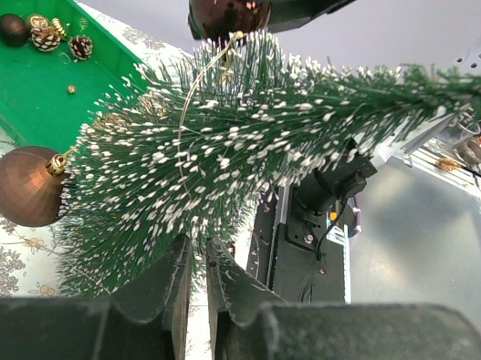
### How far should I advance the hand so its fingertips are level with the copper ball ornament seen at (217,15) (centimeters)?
7.4 cm

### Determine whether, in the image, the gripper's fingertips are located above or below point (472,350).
above

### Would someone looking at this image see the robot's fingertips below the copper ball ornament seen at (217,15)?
yes

